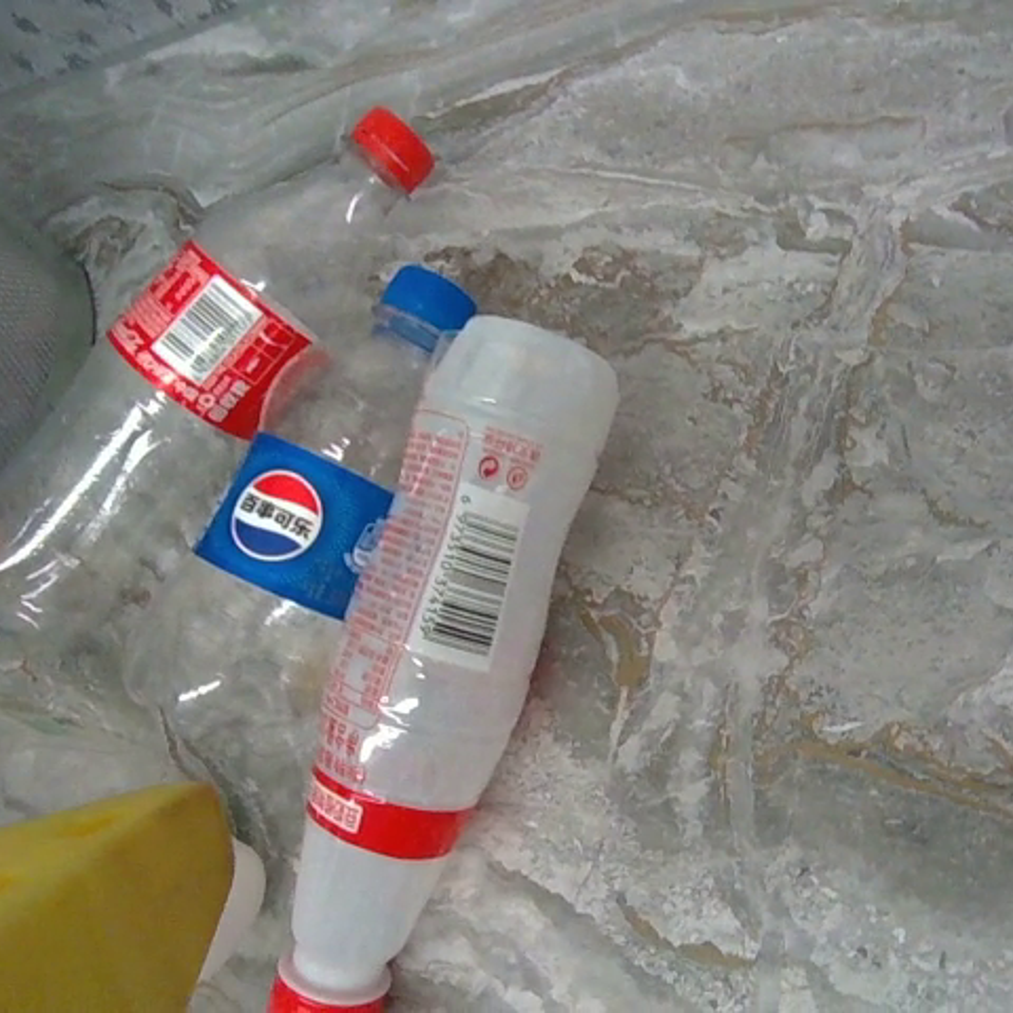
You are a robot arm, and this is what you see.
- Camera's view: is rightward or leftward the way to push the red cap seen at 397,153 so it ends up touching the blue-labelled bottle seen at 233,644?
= leftward
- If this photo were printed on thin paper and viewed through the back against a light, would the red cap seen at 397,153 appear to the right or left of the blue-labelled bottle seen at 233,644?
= left
